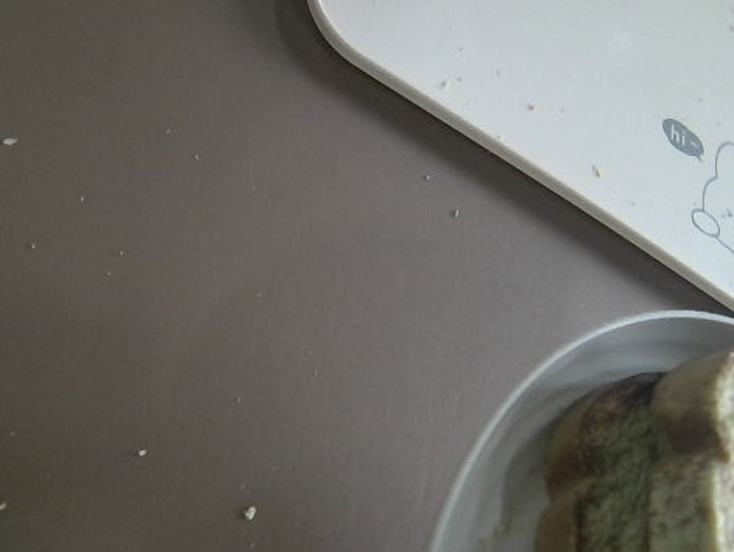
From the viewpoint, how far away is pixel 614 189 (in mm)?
343

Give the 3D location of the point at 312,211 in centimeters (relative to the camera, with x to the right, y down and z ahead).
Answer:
(-2.1, -2.4, 27.5)

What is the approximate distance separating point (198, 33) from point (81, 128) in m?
0.06

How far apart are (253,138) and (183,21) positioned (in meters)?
0.05

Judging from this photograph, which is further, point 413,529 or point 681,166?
point 681,166

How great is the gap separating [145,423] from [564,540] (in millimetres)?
131

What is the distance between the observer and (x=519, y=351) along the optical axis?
0.975 ft

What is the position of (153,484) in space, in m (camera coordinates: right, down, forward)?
(-0.067, 0.065, 0.223)

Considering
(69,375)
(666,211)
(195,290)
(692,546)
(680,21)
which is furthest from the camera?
(680,21)

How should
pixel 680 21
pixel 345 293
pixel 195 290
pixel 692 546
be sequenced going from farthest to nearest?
pixel 680 21 → pixel 345 293 → pixel 195 290 → pixel 692 546

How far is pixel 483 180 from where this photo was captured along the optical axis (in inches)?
12.38

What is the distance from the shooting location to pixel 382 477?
25.6 centimetres

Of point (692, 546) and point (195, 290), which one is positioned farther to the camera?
point (195, 290)

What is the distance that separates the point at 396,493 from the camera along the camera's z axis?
0.26 metres

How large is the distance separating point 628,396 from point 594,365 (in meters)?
0.01

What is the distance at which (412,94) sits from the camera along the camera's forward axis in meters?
0.30

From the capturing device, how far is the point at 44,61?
0.812 ft

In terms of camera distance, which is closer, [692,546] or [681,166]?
[692,546]

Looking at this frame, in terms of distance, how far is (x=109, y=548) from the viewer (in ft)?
0.70

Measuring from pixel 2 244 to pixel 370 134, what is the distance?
0.468 feet

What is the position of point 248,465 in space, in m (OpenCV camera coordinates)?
(-0.039, 0.063, 0.237)

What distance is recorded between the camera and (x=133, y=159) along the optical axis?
0.25 m

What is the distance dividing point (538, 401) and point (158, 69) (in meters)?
0.18
